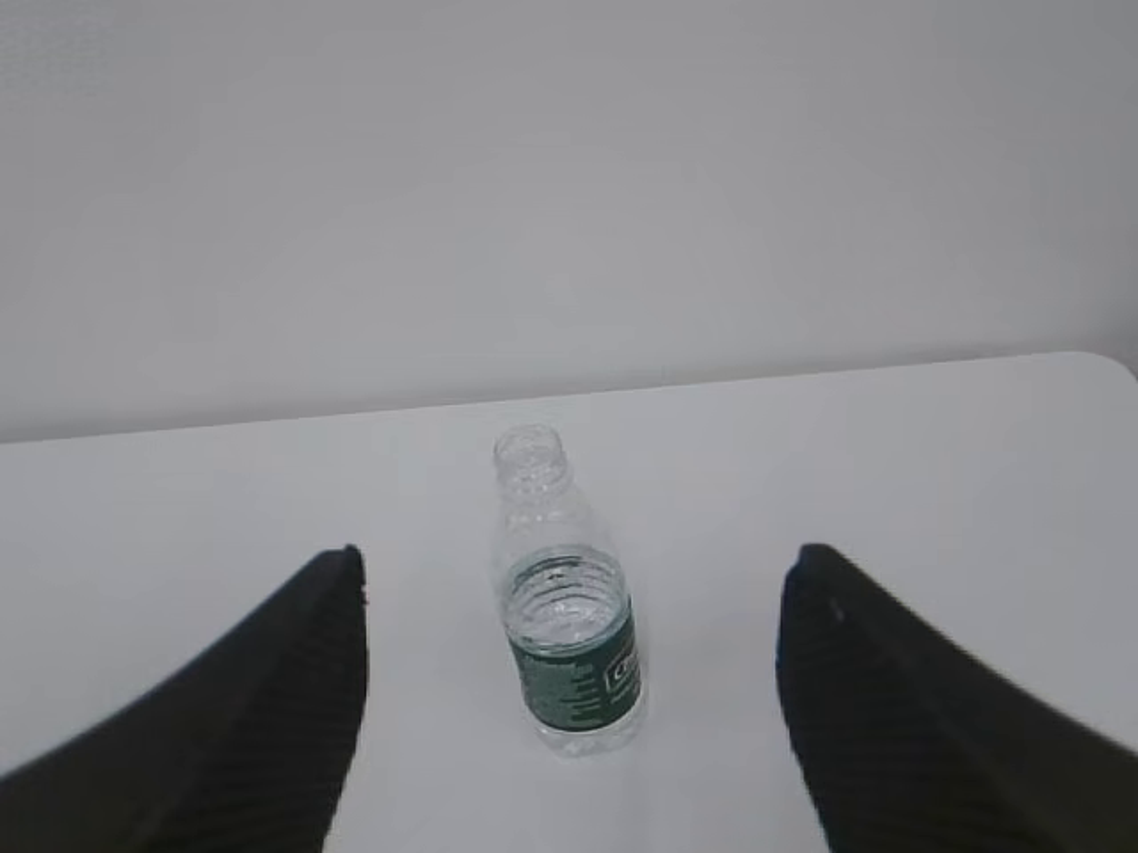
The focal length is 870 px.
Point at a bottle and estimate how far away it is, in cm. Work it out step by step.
Pixel: (559, 578)
Endpoints: (499, 607), (623, 572)
Span in pixels = sqrt((623 - 499)^2 + (607 - 572)^2) = 129 px
True span: about 5.7 cm
Distance = focal length * true span / span in pixels = 870 * 5.7 / 129 = 38.4 cm
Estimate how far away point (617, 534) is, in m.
0.544
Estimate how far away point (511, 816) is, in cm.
40.6
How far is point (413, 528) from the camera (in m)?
0.572
